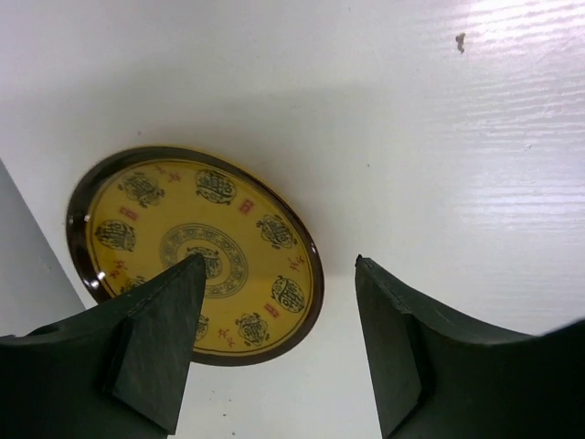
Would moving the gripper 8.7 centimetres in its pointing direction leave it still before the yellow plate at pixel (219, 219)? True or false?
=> false
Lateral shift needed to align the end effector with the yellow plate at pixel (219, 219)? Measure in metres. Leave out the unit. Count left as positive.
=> 0.03
